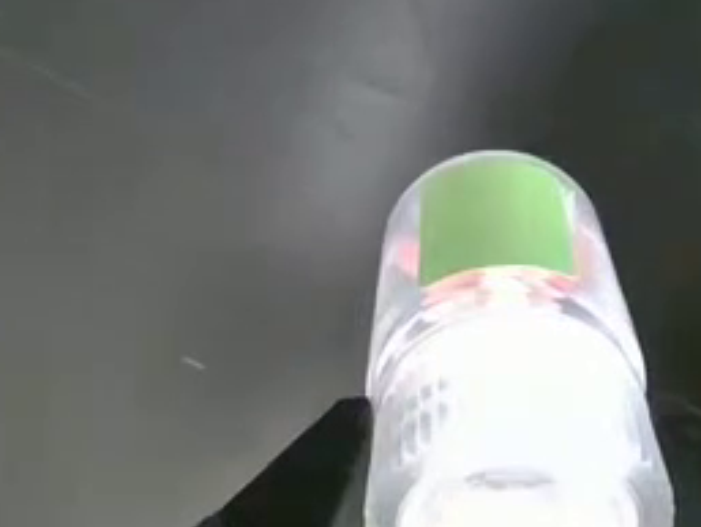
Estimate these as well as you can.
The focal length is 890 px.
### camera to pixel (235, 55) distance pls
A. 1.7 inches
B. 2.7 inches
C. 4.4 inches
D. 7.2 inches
D.

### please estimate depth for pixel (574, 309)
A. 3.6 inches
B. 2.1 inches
A.

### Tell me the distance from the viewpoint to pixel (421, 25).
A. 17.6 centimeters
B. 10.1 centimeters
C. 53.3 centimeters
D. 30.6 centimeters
A.

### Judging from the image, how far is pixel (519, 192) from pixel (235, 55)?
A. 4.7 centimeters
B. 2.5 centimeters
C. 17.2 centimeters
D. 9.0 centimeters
D.

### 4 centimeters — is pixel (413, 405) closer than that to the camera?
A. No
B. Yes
A.

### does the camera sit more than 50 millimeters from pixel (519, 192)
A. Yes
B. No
A.

